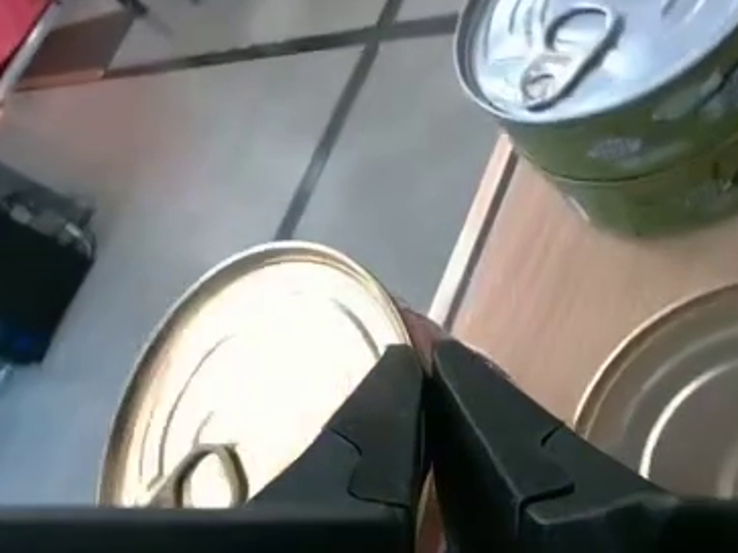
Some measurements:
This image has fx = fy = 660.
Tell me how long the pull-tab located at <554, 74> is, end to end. Best guess, 0.030 m.
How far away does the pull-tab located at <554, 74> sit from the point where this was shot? About 0.165 m from the camera.
